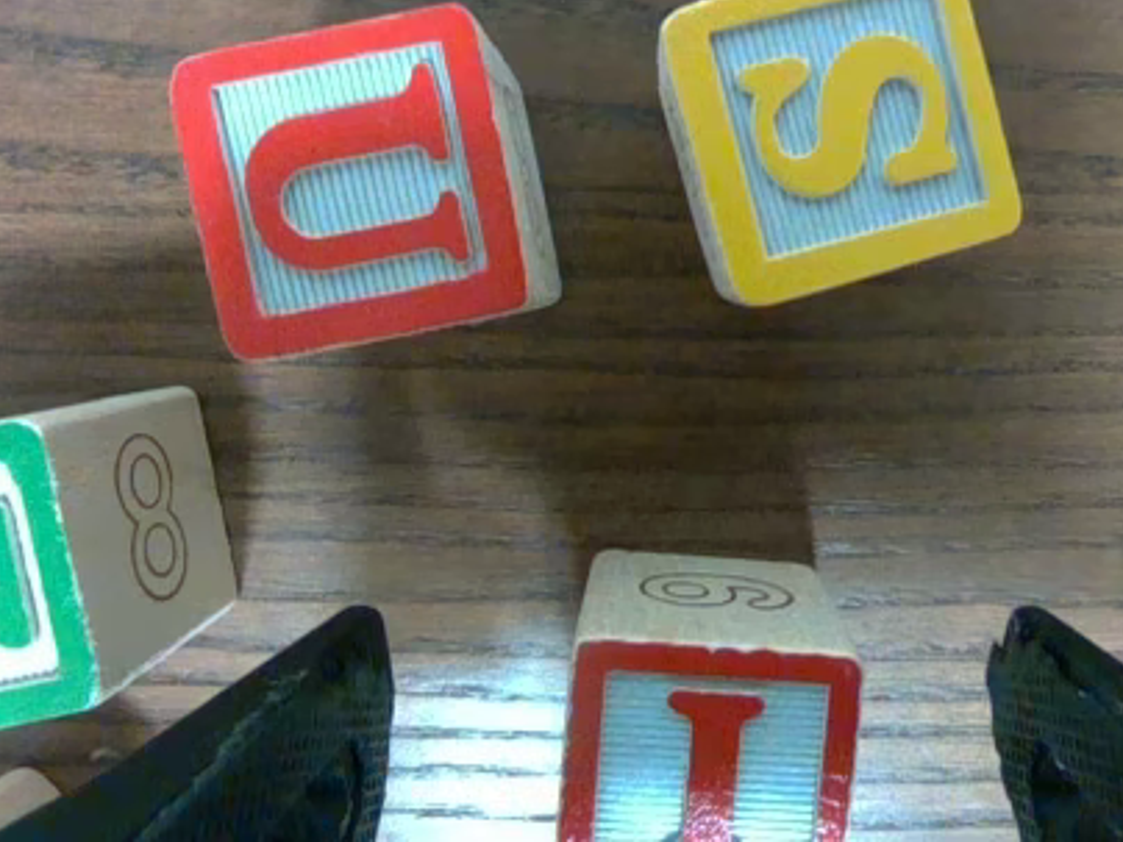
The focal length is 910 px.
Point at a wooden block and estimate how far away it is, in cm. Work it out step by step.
Location: (718, 676)
Endpoints: (572, 694), (857, 716)
Size in the image = √((857 - 572)² + (716 - 694)²) = 286 px
Physical size ≈ 2.9 cm
Depth = focal length × physical size / size in the image = 910 × 2.9 / 286 = 9.2 cm
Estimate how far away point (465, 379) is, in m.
0.118
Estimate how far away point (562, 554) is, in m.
0.119
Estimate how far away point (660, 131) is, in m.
0.117
